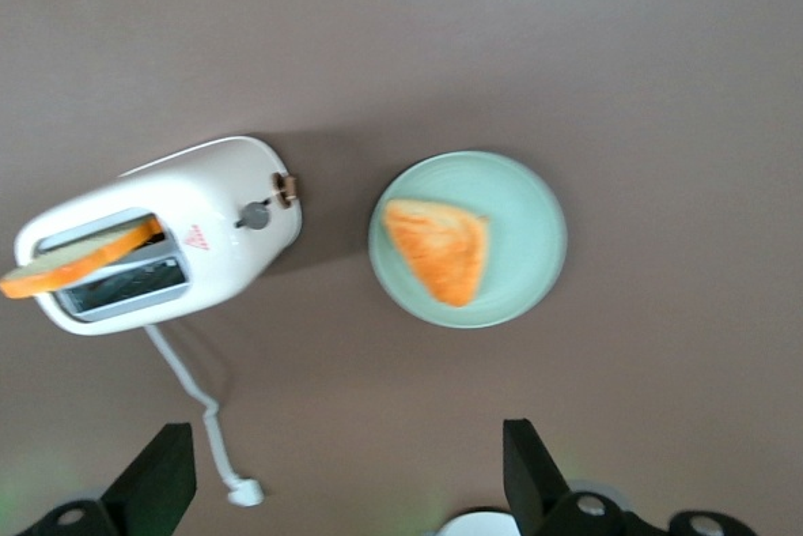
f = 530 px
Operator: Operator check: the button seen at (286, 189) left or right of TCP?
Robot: For the button seen at (286, 189), it's left.
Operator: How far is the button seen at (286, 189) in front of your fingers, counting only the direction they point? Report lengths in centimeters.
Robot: I'd say 39.2 cm.
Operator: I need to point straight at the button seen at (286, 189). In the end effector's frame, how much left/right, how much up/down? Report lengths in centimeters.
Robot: Go 9.5 cm left and 5.0 cm up.
